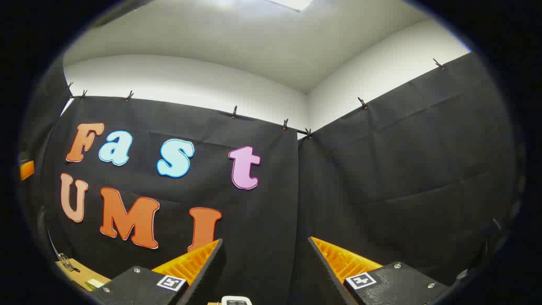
Input: Where along the depth axis is the spot at (x=301, y=248), counting from the camera?
Output: 77.9 cm
Input: Determine whether the spot at (x=271, y=221) is positioned at a distance of less than 40 cm from the camera. Write 1 for yes and 0 for no.
Output: 0
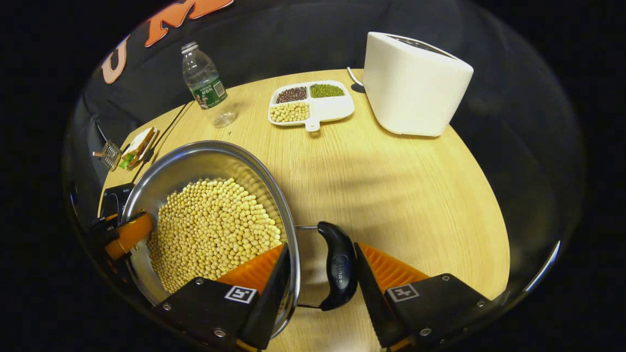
Input: Where along the depth axis is the spot at (x=437, y=179), counting from the camera?
Output: 19.5 cm
Input: Determine whether the spot at (x=362, y=133) is positioned at a distance of less than 60 cm from the camera. Write 1 for yes and 0 for no.
Output: 1
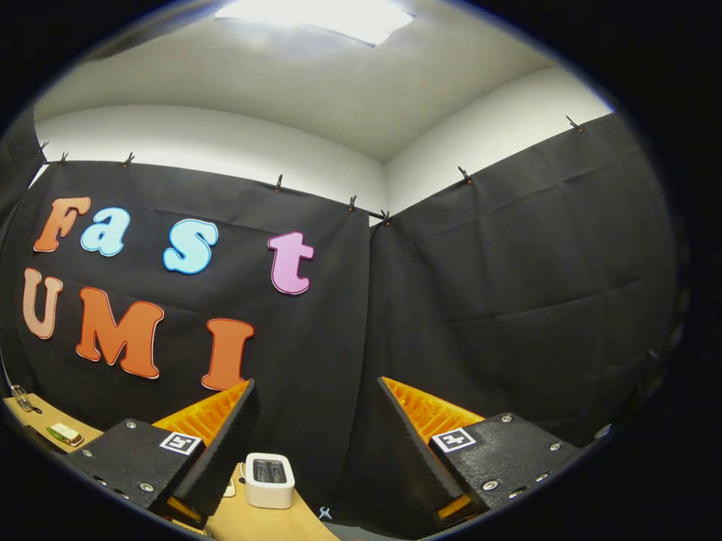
Input: Where along the depth axis is the spot at (x=459, y=358), counting from the camera?
Output: 65.7 cm
Input: Determine whether the spot at (x=432, y=152) is positioned at a distance of less than 80 cm from the camera. Write 1 for yes and 0 for no.
Output: 0
